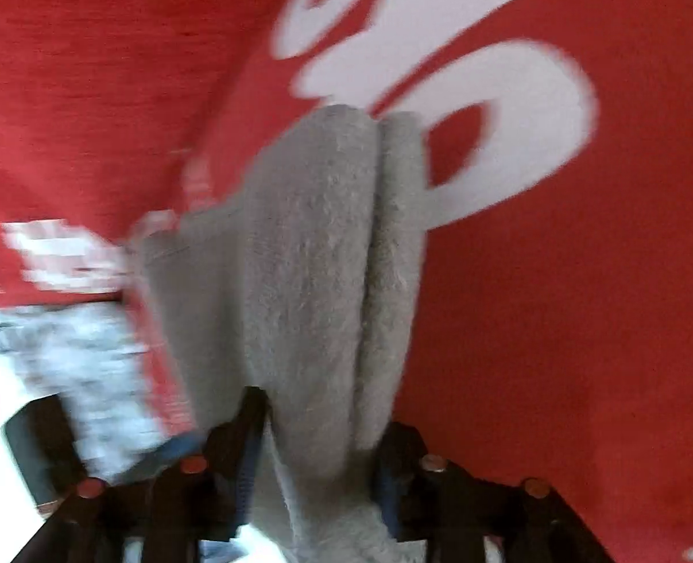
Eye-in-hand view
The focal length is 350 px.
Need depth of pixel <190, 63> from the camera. Estimated at 22.6 cm.
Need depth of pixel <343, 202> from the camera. Estimated at 9.1 cm.
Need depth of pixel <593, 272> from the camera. Estimated at 9.4 cm.
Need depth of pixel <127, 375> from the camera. Estimated at 83.7 cm.
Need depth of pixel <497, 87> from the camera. Estimated at 10.7 cm.
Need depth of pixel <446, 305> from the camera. Estimated at 14.1 cm.
